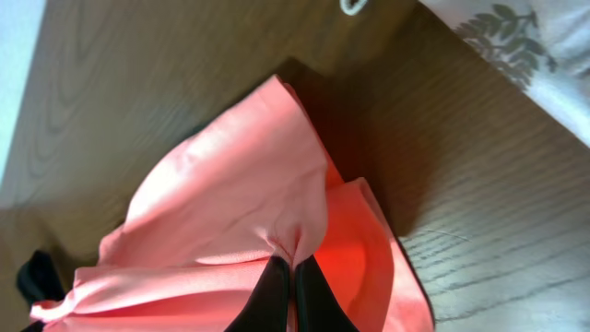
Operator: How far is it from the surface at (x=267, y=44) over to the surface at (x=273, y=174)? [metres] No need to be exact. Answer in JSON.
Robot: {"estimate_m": 0.10}
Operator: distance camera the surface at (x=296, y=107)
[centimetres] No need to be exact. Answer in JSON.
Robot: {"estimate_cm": 21}
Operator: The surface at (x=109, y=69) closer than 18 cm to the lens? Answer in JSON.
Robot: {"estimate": false}
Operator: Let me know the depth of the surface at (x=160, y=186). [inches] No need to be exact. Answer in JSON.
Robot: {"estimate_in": 12}
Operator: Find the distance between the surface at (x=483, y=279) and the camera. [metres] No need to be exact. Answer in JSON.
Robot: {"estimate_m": 0.17}
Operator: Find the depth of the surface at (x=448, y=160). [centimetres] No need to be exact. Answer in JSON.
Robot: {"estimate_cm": 17}
